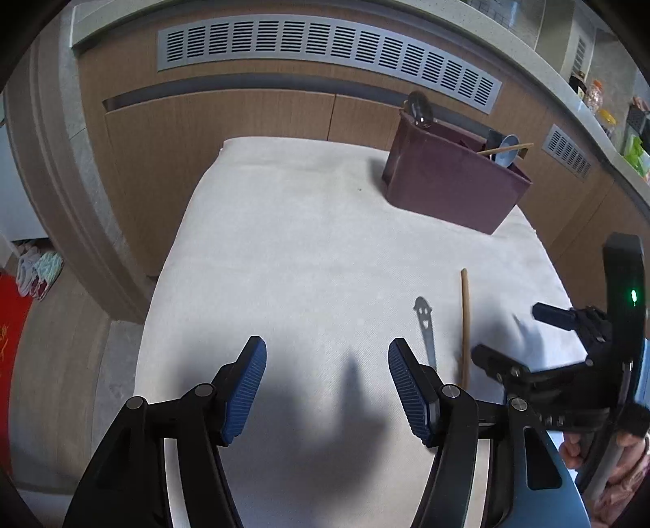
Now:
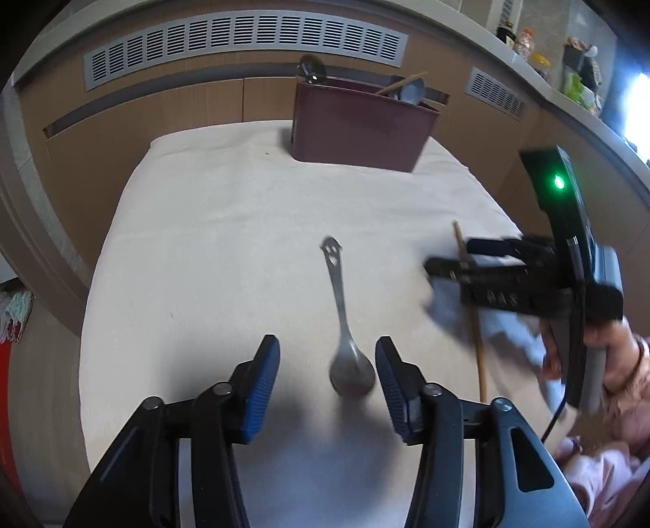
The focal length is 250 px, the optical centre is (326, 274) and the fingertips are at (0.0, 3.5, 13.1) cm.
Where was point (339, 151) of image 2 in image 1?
[433, 204]
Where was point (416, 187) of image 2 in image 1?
[494, 252]
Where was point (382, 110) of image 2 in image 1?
[485, 172]
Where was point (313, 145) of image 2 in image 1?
[410, 192]
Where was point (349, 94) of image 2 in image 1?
[460, 150]
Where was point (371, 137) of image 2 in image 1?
[467, 196]
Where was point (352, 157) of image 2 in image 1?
[443, 211]
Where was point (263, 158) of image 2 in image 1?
[356, 194]
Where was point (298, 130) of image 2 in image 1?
[398, 173]
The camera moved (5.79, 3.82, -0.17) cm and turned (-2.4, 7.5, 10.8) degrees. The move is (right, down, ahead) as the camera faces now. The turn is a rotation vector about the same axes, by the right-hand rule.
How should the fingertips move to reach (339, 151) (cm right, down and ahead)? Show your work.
Same point in image 1: (433, 204)
Lens distortion: too large to triangulate
Depth: about 28.9 cm
Right of the camera: about 1.7 cm
Down from the camera: about -15.5 cm
Offset = (right, down, depth) - fingertips = (1.7, -15.5, 28.9) - (0.0, 3.5, 13.1) = (1.7, -19.0, 15.8) cm
Is that point where the fingertips would close? no
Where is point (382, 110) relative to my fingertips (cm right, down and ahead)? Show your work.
Same point in image 1: (485, 172)
Lens distortion: too large to triangulate
Depth: about 24.3 cm
Right of the camera: about 6.6 cm
Down from the camera: about -19.3 cm
Offset = (right, down, depth) - fingertips = (6.6, -19.3, 24.3) - (0.0, 3.5, 13.1) = (6.6, -22.8, 11.2) cm
Is that point where the fingertips would close? no
